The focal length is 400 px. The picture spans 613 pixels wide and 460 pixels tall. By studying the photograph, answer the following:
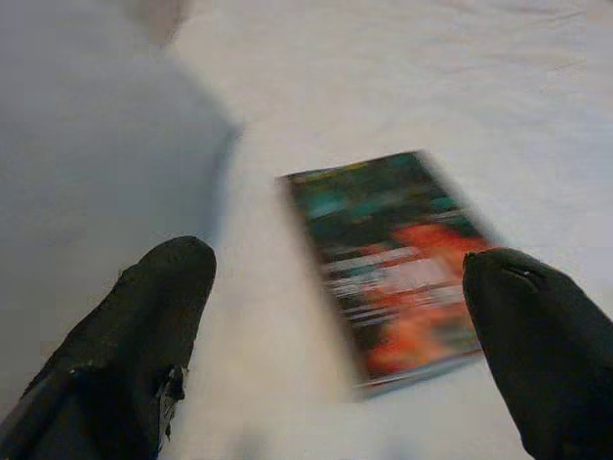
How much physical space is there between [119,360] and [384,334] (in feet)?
0.733

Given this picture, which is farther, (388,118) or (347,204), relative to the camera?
(388,118)

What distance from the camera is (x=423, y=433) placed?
23.9 centimetres

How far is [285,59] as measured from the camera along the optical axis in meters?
0.607

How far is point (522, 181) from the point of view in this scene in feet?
1.232

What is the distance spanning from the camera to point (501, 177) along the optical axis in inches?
15.00

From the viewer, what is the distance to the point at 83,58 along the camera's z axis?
242 mm

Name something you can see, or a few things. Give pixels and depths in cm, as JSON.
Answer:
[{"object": "book", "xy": [403, 262], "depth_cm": 30.3}]

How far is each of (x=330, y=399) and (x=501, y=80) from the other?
457 mm

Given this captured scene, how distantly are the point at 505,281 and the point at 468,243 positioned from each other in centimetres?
24.7

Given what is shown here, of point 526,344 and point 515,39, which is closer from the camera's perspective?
point 526,344

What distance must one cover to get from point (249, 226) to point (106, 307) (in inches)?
11.42

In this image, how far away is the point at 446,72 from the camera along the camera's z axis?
53.5 centimetres

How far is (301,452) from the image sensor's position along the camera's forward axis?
0.775 feet

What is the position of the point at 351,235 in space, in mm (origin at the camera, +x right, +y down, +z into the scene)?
(37, 5, 325)

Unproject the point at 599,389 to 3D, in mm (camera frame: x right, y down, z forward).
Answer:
(44, 24, 60)

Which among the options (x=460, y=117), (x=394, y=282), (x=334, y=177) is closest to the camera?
(x=394, y=282)

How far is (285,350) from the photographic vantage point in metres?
0.276
